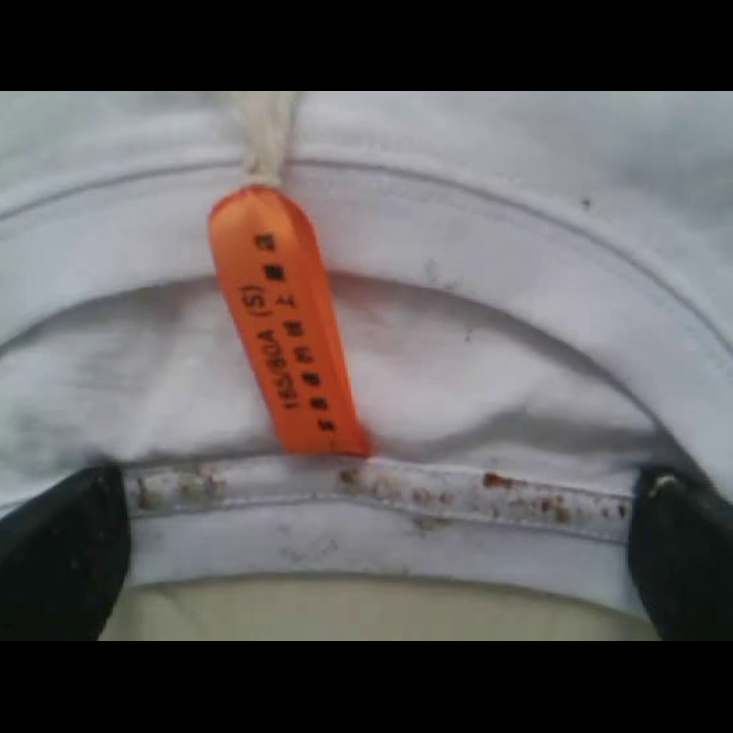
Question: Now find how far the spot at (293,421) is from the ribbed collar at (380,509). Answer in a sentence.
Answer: My estimate is 0.026 m.

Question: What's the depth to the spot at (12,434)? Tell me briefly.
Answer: 0.109 m, roughly.

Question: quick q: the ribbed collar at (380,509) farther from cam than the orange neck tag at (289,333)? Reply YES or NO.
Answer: YES

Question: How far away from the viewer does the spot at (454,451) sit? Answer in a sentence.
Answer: The depth is 0.112 m.

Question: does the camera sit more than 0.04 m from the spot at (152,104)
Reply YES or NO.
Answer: YES

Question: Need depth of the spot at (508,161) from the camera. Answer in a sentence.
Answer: That's 0.099 m.

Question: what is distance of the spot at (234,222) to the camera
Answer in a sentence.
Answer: That's 0.083 m.

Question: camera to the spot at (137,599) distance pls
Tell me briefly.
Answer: Around 0.125 m.

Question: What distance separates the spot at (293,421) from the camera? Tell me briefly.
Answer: Roughly 0.103 m from the viewpoint.

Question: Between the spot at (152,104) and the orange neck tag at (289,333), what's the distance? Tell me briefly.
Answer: Roughly 0.040 m.

